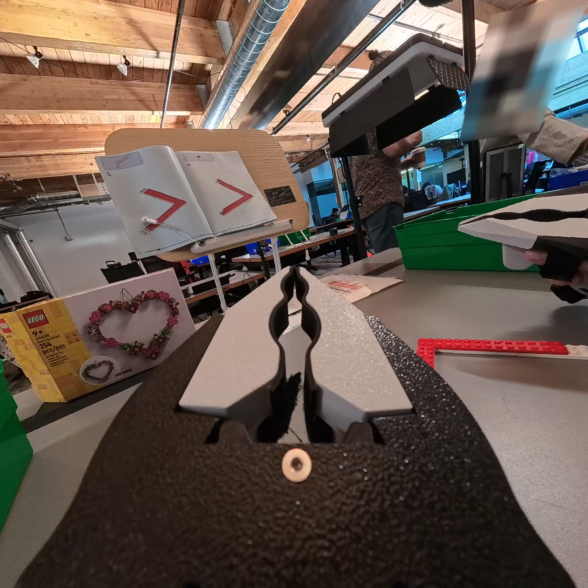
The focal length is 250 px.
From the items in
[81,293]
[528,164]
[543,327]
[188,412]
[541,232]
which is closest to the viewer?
[188,412]

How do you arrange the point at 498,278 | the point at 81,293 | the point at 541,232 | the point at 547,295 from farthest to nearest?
the point at 498,278
the point at 81,293
the point at 547,295
the point at 541,232

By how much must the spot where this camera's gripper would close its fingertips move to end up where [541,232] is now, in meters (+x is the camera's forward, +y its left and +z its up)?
(0.065, -0.217, 0.039)

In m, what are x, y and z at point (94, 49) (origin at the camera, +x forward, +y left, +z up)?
(2.506, 2.023, 2.484)

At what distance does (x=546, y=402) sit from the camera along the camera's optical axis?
0.174m

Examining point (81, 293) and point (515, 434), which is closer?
point (515, 434)

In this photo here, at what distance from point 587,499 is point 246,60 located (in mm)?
3530

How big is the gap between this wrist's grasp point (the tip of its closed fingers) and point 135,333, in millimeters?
333

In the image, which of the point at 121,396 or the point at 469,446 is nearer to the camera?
the point at 469,446

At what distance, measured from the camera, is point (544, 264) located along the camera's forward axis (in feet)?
0.762

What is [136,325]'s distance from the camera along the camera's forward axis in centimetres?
37.1

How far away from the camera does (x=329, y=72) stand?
4089mm

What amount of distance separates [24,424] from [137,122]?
5951mm

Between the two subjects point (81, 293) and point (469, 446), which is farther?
point (81, 293)

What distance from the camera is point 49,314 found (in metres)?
0.326

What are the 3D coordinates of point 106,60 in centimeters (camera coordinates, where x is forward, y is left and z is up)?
(308.7, 235.1, 291.9)

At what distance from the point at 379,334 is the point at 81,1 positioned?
409.2cm

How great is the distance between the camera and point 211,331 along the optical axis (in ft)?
0.289

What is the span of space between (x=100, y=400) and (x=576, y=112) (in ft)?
26.401

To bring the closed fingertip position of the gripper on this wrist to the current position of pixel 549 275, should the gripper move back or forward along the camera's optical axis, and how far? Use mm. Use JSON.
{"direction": "forward", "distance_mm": 80}

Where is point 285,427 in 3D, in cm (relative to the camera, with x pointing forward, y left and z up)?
(20.9, 0.7, -11.3)

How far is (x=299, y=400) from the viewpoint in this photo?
0.237 meters

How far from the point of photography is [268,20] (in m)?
2.118

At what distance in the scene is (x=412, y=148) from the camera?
1452mm

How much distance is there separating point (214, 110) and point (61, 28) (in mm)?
1538

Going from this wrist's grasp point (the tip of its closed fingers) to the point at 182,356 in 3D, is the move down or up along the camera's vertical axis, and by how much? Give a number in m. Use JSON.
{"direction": "down", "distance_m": 0.035}

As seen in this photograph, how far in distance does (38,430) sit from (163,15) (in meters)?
4.107
